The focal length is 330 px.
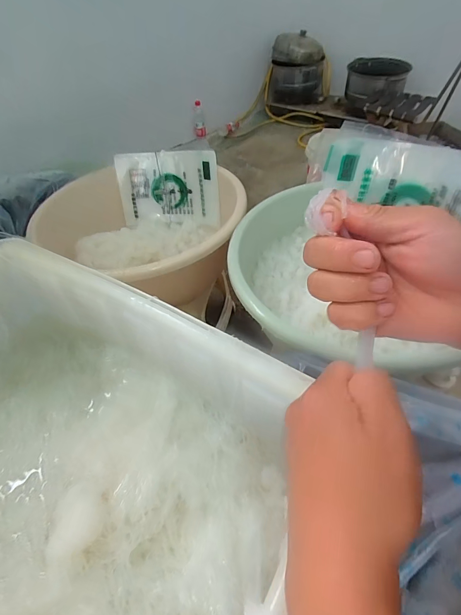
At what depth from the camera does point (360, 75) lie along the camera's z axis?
1.973 m

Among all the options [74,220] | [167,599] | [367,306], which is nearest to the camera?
[367,306]

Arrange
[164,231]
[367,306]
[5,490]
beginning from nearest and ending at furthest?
1. [367,306]
2. [5,490]
3. [164,231]

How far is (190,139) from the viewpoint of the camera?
2.394m

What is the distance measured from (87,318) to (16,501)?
29.2 cm

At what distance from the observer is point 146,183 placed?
37.01 inches

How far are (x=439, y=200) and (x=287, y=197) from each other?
295 mm

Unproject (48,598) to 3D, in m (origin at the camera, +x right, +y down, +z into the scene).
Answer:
(-0.217, 0.348, 0.392)

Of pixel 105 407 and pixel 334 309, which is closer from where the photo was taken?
pixel 334 309

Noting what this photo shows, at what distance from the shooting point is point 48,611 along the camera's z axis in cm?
38.5

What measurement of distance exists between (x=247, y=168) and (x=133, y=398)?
1501 millimetres

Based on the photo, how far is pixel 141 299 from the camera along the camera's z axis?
0.490 meters

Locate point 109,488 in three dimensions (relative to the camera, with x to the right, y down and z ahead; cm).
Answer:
(-17.5, 26.1, 47.3)

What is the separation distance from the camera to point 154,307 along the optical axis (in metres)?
0.478

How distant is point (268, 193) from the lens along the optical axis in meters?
1.778

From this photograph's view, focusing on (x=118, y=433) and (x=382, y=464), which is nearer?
(x=382, y=464)

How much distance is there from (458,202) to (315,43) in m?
2.205

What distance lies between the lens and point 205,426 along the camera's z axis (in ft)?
1.731

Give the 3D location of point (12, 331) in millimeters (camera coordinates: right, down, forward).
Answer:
(-444, 48, 668)

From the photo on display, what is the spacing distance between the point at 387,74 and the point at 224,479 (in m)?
2.273

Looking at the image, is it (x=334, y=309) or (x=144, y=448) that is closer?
(x=334, y=309)

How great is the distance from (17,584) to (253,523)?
0.972 ft

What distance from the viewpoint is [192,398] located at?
565mm
